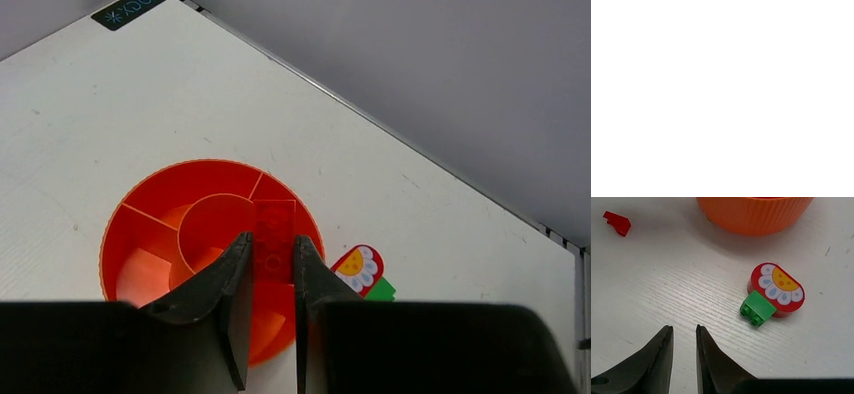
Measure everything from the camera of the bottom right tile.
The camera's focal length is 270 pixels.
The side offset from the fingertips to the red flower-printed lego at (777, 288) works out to 0.093 m to the right.
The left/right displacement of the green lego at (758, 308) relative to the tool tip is 0.072 m to the right.
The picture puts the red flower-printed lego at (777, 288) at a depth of 0.289 m.
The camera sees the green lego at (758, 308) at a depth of 0.285 m.
